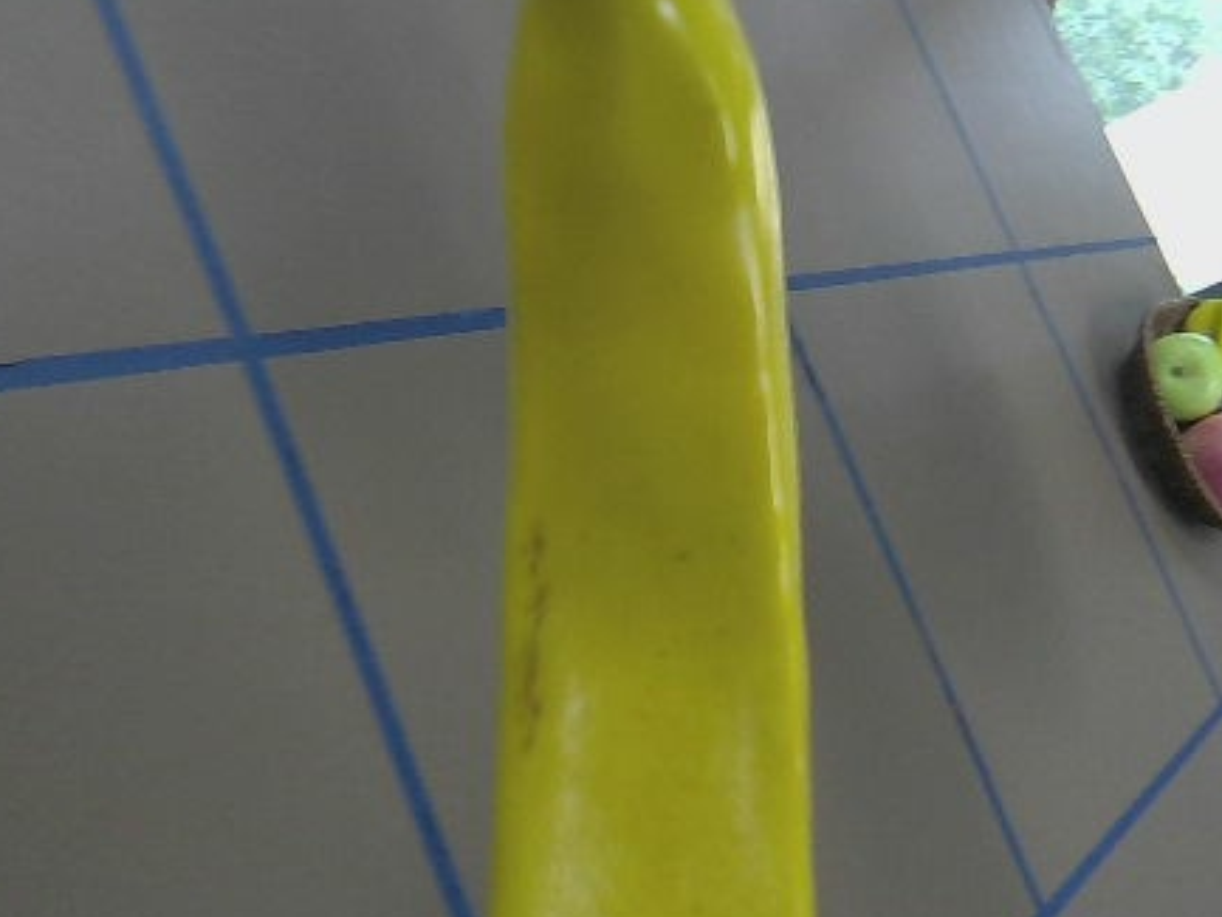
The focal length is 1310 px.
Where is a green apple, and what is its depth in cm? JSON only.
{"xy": [1186, 359], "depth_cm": 113.7}
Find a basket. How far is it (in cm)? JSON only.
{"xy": [1150, 421], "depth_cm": 114.6}
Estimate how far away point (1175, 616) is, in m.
1.06
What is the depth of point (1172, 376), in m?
1.14
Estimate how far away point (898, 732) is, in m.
0.72
